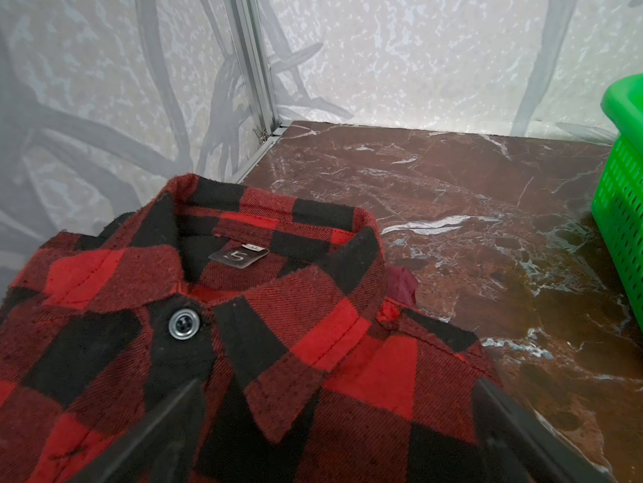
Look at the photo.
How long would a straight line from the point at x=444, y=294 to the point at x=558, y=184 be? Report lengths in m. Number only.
0.195
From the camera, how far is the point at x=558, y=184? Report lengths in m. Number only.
0.271
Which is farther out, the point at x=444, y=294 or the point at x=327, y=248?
point at x=444, y=294
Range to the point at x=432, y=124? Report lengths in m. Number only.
0.406
